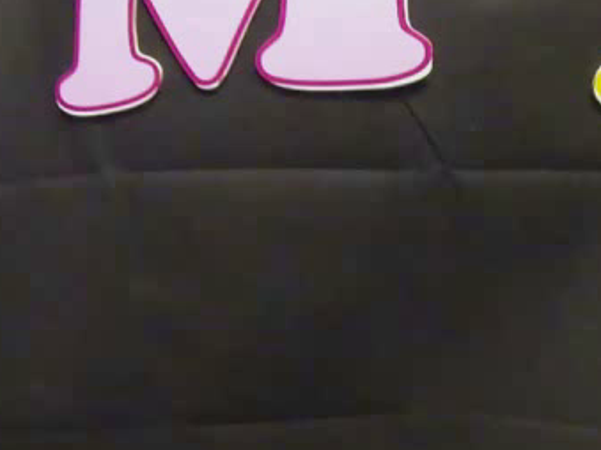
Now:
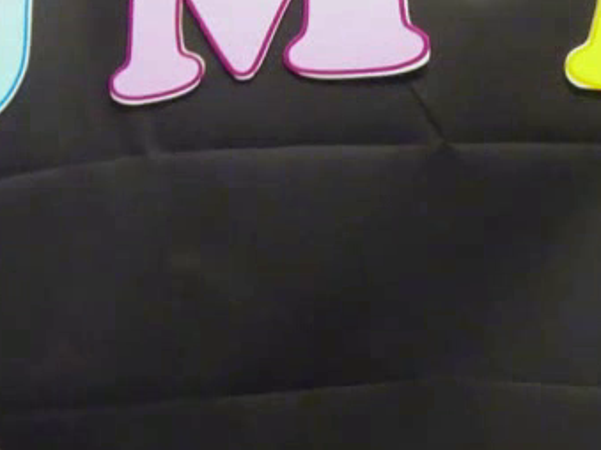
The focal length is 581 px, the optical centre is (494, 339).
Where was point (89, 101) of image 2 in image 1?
[36, 112]
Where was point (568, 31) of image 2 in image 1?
[599, 41]
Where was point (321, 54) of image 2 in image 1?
[300, 60]
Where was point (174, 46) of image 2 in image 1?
[127, 48]
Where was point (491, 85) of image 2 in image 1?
[504, 103]
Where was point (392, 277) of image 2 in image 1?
[379, 316]
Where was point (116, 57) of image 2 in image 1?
[62, 61]
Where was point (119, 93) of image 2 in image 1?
[66, 102]
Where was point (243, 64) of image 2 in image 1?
[208, 71]
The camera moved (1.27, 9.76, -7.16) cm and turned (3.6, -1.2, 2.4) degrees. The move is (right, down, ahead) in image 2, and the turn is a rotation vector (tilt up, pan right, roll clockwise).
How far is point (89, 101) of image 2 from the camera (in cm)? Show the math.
Same point in image 1: (36, 112)
Lens distortion: too large to triangulate
Depth by eye ~ 47.7 cm
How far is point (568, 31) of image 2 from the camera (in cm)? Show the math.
Same point in image 1: (599, 41)
Lens distortion: too large to triangulate
Depth by eye ~ 54.7 cm
